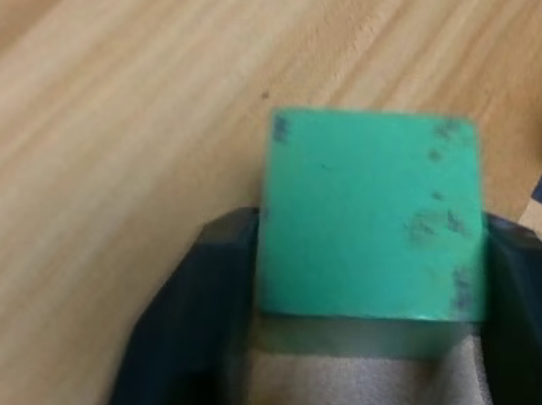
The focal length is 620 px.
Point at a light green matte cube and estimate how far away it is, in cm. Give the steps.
Pixel: (373, 255)
Opposite edges: (260, 229), (483, 239)
Apparent span = √((483 − 260)² + (239 − 229)²) = 223 px
Real span ≈ 3.7 cm
Depth = focal length × real span / apparent span = 620 × 3.7 / 223 = 10.3 cm
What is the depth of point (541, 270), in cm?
9.3
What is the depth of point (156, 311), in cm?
8.4
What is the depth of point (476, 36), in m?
0.17
